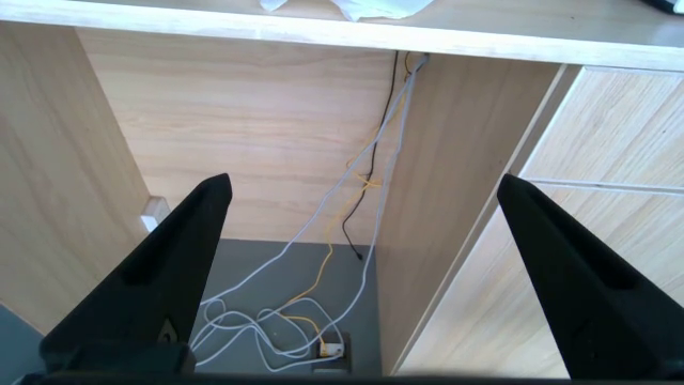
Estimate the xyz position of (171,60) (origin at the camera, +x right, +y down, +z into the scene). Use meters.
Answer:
(-0.387, -0.310, 0.789)

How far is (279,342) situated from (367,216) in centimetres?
45.9

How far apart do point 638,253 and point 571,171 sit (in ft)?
0.68

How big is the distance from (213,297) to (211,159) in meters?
0.44

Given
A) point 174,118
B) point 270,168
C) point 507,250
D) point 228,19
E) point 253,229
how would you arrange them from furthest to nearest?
point 253,229 → point 270,168 → point 174,118 → point 507,250 → point 228,19

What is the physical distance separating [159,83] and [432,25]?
2.550 ft

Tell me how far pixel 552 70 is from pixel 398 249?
24.50 inches

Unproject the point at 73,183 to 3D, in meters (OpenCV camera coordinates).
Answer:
(-0.590, -0.035, 0.766)

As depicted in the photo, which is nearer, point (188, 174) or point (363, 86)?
point (363, 86)

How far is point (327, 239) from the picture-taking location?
1233 mm

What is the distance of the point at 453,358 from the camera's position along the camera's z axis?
74.6 cm

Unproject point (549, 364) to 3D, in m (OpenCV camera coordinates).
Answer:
(0.438, 0.352, 0.761)

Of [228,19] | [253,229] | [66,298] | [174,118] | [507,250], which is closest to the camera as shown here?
[228,19]

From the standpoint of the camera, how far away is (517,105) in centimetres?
36.5

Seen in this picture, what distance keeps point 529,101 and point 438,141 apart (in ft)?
0.90

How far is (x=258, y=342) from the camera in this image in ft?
3.40

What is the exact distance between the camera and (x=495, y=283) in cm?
51.1

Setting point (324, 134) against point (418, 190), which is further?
point (324, 134)

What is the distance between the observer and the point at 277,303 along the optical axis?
3.630 ft

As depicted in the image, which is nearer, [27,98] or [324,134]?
[27,98]

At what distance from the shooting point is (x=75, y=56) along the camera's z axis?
752 mm

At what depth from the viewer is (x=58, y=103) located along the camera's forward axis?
2.350 feet

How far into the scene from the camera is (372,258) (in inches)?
47.83
